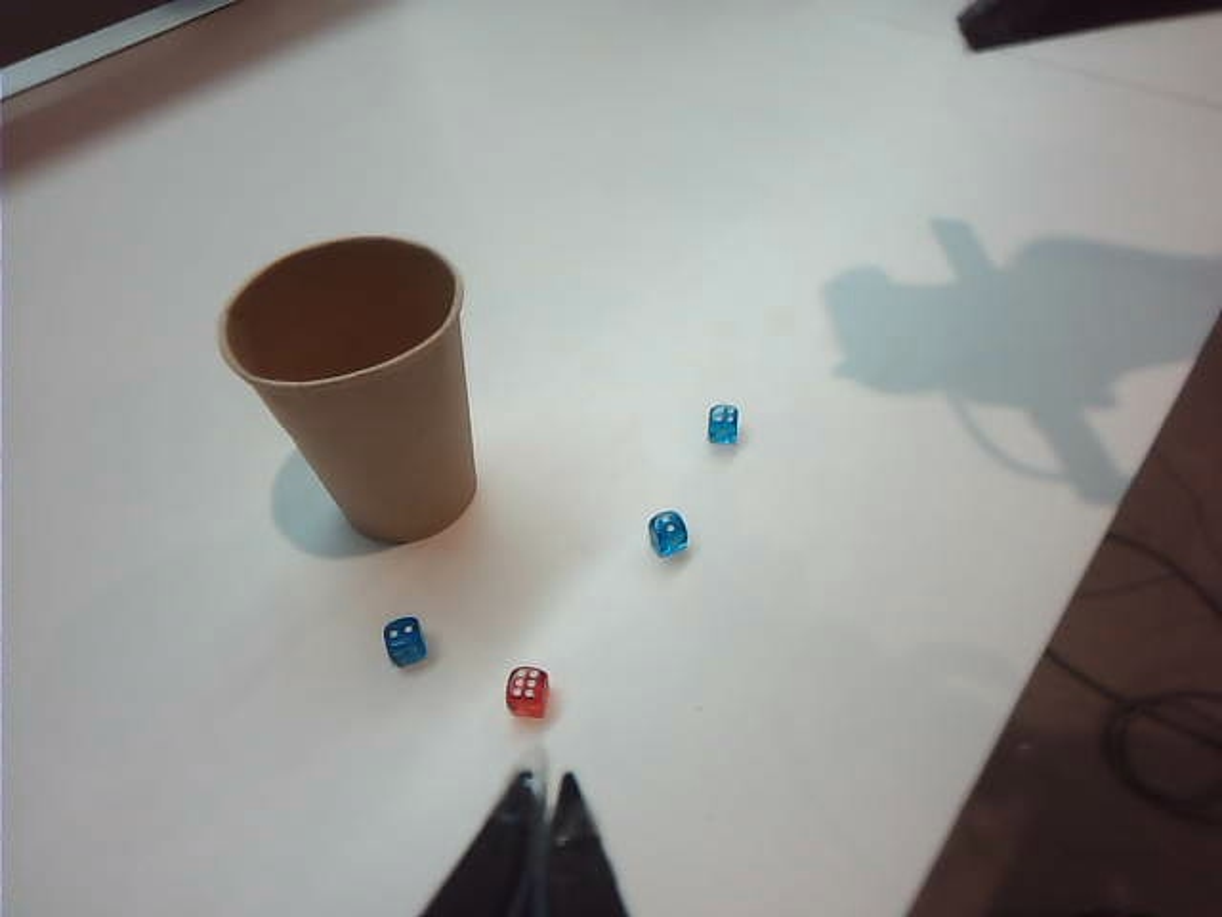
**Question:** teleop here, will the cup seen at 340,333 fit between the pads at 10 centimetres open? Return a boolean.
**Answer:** True

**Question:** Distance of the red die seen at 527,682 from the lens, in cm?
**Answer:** 27.5 centimetres.

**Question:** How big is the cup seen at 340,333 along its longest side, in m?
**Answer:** 0.105 metres.

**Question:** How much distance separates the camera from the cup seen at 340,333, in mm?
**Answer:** 316 millimetres.

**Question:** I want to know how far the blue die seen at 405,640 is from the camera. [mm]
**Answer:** 288 millimetres.

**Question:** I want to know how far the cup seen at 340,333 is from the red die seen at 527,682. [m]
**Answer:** 0.144 metres.

